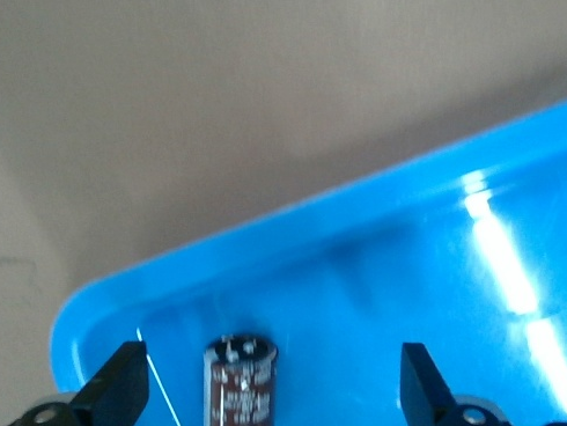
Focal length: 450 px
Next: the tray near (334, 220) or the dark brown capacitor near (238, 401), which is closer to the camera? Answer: the tray
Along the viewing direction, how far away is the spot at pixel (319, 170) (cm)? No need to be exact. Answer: 18 cm
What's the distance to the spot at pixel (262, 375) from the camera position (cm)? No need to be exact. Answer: 18 cm
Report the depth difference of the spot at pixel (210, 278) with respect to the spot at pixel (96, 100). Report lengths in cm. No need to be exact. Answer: -3 cm
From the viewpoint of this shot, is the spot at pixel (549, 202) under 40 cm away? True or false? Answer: true
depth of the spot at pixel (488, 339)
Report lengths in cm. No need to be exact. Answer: 18 cm
